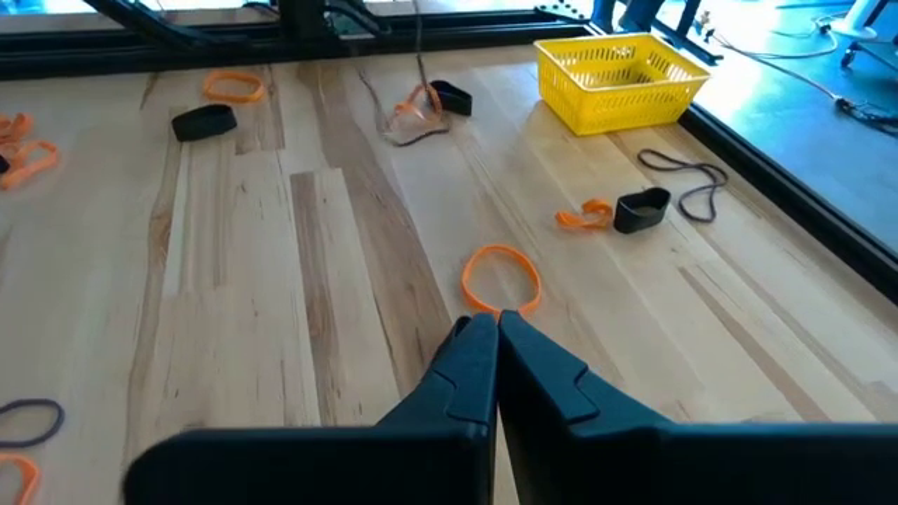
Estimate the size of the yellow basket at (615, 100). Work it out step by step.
Actual size ≈ 16.6 cm
Edge pixels: (541, 90), (707, 73)
Size in pixels = √((707 − 541)² + (90 − 73)²) = 167 px
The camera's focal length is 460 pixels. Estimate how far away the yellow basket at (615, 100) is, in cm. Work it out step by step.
Distance from the camera = focal length × actual size / size in pixels = 460 × 16.6 / 167 = 45.7 cm
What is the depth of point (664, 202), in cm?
37.0
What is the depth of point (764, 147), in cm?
209.6
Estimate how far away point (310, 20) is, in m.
0.52
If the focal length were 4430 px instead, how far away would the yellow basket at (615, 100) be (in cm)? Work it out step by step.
Distance from the camera = focal length × actual size / size in pixels = 4430 × 16.6 / 167 = 440.3 cm
